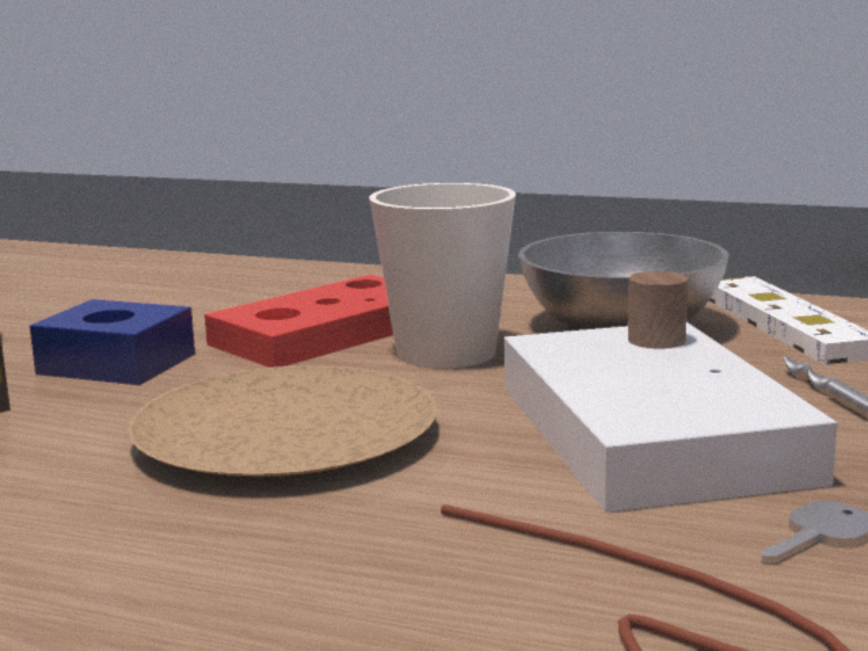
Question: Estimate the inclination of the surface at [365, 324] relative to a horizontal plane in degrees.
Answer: 90

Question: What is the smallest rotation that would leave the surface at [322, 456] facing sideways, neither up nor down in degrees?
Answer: 90

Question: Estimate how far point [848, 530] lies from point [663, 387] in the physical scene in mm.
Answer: 105

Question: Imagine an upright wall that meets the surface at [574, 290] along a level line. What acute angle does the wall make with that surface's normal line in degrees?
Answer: 73

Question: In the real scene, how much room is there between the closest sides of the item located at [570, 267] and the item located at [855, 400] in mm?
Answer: 58

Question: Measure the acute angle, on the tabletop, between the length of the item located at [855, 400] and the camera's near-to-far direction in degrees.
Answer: 13

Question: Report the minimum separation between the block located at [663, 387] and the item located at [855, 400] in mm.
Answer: 45

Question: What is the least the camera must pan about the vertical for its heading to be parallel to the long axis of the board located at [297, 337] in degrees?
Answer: 47

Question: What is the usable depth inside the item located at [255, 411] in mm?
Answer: 8

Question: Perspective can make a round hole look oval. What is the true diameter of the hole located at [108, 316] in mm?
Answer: 27

